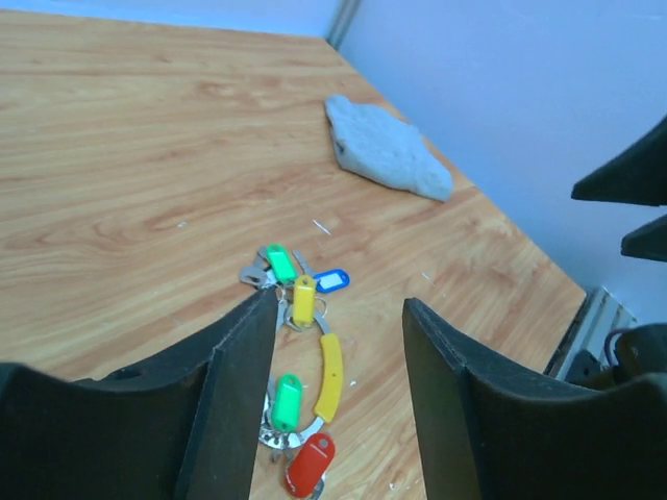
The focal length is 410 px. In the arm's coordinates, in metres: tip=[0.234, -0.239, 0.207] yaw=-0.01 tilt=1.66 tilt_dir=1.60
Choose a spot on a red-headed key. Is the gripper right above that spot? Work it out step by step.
Red-headed key: pixel (304, 473)
Spot straight below the gripper: (217, 465)
Error right in the picture ≈ 0.057 m
Error up in the picture ≈ -0.001 m
Picture right, in the arm's axes = (cos(yaw), sin(yaw)) = (cos(-0.01), sin(-0.01)) = (1.000, -0.010)
Picture up, in the arm's axes = (-sin(yaw), cos(yaw)) = (0.010, 1.000)
Move = error right × picture right + error up × picture up = 0.057 × (1.000, -0.010) + (-0.001) × (0.010, 1.000) = (0.057, -0.002) m
New position = tip + move = (0.234, -0.239) + (0.057, -0.002) = (0.291, -0.241) m
Distance to move = √(0.057² + (-0.002)²) = 0.057 m
Lined up (within 0.02 m)? 0.057 ≥ 0.02, so no
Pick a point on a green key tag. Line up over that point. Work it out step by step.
Green key tag: pixel (286, 411)
Spot straight below the gripper: (217, 465)
Error right in the picture ≈ 0.042 m
Error up in the picture ≈ 0.042 m
Picture right, in the arm's axes = (cos(yaw), sin(yaw)) = (cos(-0.01), sin(-0.01)) = (1.000, -0.010)
Picture up, in the arm's axes = (-sin(yaw), cos(yaw)) = (0.010, 1.000)
Move = error right × picture right + error up × picture up = 0.042 × (1.000, -0.010) + 0.042 × (0.010, 1.000) = (0.042, 0.042) m
New position = tip + move = (0.234, -0.239) + (0.042, 0.042) = (0.276, -0.197) m
Distance to move = √(0.042² + 0.042²) = 0.059 m
Lined up before moving (within 0.02 m)? 0.059 ≥ 0.02, so no
